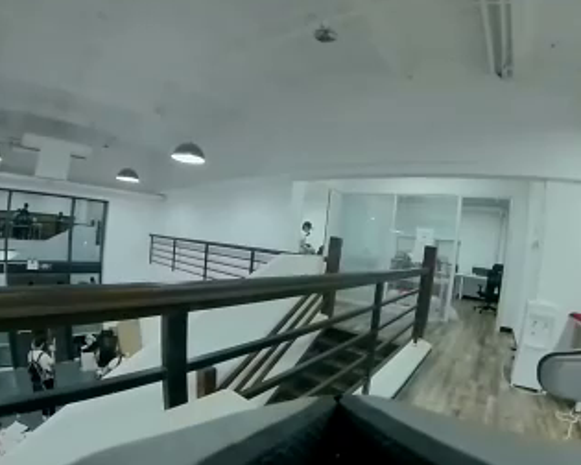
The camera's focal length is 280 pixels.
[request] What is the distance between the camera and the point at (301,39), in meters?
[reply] 3.086 meters.
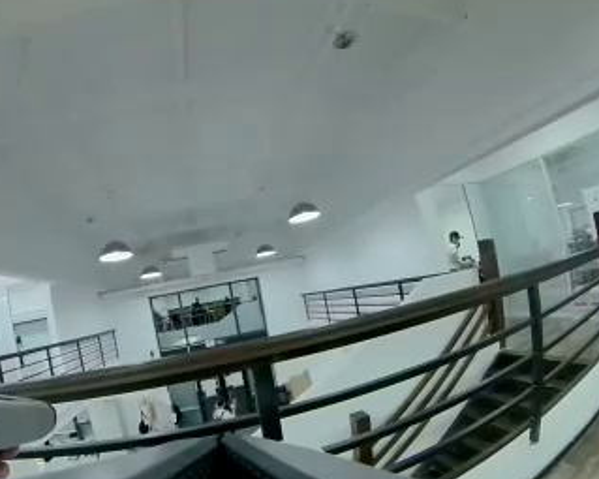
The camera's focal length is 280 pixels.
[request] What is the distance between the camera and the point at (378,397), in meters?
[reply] 2.517 meters.
